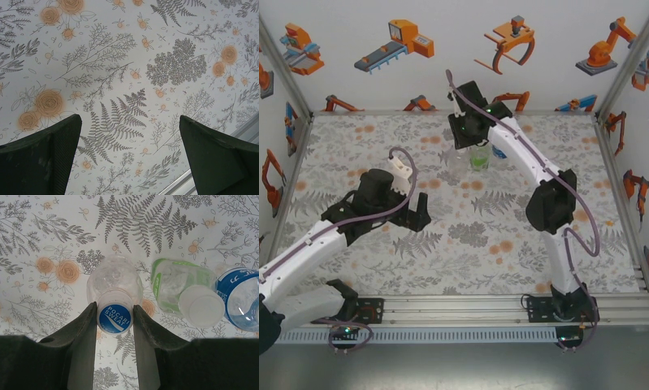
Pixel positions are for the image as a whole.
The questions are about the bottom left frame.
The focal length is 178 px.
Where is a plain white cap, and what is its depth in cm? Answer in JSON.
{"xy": [201, 307], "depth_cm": 14.1}
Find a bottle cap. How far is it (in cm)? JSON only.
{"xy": [114, 318], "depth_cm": 10.7}
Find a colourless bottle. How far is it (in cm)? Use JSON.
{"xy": [114, 279], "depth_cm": 17.0}
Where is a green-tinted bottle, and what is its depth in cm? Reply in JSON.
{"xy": [168, 285], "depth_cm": 18.8}
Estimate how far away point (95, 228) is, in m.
0.29
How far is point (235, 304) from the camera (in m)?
0.18
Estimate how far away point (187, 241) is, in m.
0.28
